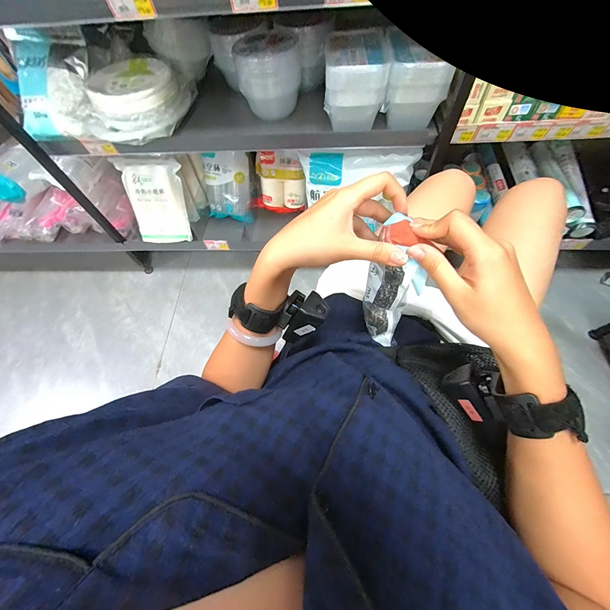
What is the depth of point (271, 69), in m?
0.559
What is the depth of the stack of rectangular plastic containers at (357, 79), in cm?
57.9
